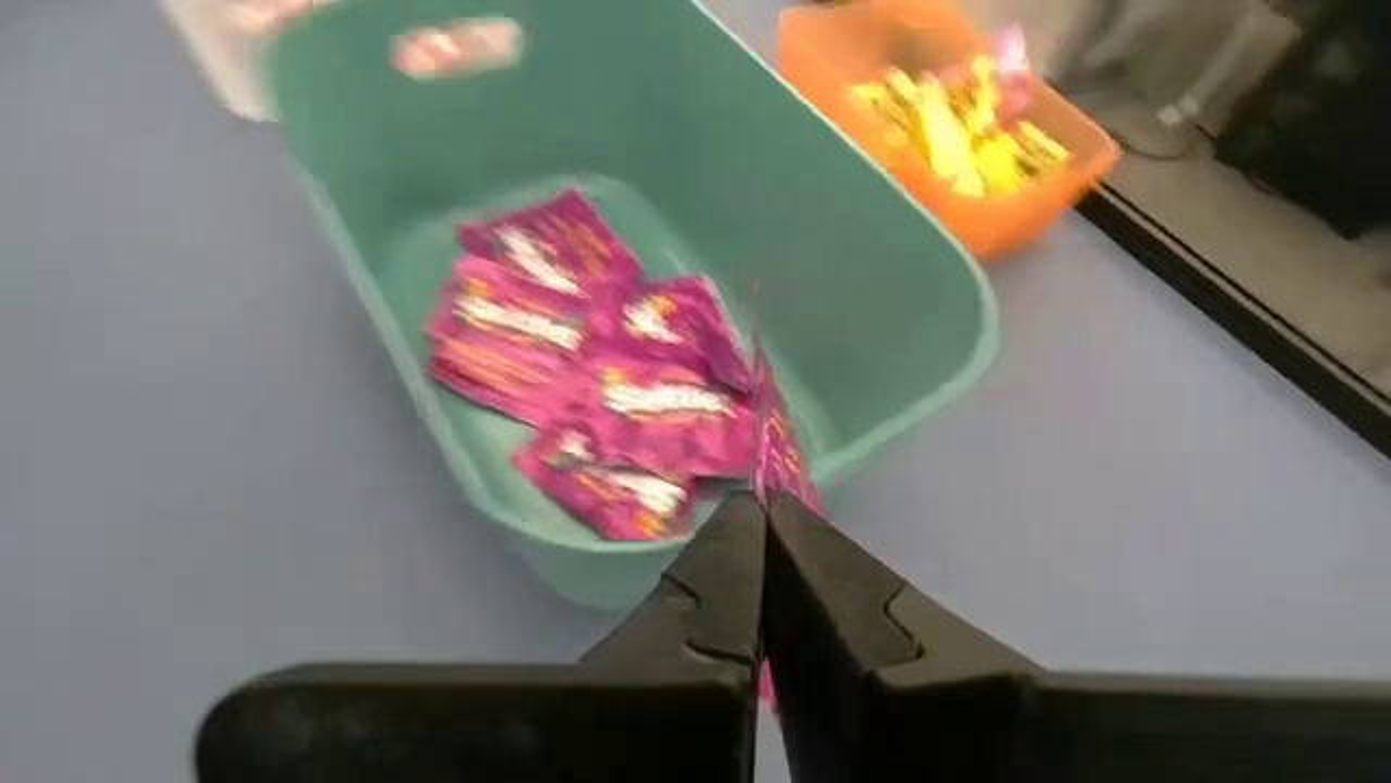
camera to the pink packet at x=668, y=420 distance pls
31.0 cm.
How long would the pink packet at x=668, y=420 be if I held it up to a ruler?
8.3 cm.
